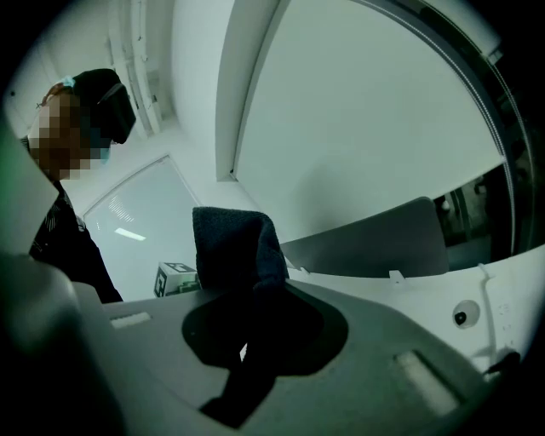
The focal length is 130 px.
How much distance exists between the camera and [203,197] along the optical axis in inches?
40.92

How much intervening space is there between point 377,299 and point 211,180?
132.4cm

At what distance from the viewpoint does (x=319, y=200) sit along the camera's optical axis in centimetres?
57.8

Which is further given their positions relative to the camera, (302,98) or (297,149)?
(297,149)

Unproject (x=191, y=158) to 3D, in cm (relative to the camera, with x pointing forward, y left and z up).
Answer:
(109.3, 80.0, 56.5)

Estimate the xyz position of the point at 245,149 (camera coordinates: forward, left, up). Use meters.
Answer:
(0.767, 0.170, 0.428)

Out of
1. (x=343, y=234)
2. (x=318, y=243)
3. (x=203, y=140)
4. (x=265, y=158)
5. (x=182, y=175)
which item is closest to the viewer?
(x=343, y=234)

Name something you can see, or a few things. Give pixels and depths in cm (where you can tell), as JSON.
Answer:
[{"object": "dark panel", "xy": [375, 243], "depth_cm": 28.9}, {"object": "cloth", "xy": [234, 248]}]

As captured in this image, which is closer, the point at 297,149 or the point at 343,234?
the point at 343,234

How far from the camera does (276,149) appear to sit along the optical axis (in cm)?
59.0

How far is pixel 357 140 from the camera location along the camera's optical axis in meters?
0.32

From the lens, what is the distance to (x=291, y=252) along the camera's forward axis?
0.75 metres

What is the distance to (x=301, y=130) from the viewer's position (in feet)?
1.44

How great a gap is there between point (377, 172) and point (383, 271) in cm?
31.0

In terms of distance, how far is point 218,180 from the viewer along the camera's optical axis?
3.626 feet

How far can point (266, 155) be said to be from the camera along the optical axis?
0.67m

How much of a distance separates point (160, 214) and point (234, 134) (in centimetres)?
88.4

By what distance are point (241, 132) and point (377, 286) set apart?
3.279 feet
